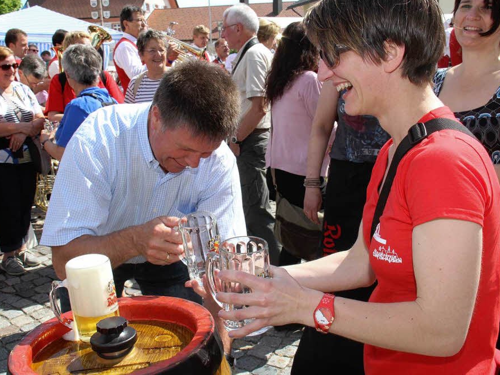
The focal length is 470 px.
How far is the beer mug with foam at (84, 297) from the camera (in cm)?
137.0
